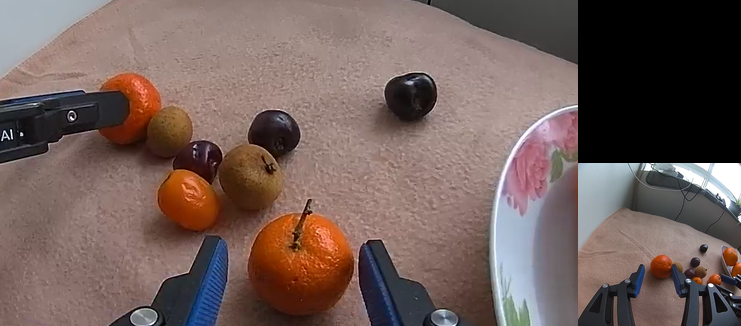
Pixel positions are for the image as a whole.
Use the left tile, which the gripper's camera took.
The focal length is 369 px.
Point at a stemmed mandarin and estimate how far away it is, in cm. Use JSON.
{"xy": [300, 263], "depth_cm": 11.6}
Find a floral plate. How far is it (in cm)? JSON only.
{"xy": [536, 184], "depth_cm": 12.9}
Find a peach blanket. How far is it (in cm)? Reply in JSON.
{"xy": [347, 40], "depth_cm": 24.5}
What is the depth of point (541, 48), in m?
0.337
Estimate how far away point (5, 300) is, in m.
0.135
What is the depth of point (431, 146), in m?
0.177
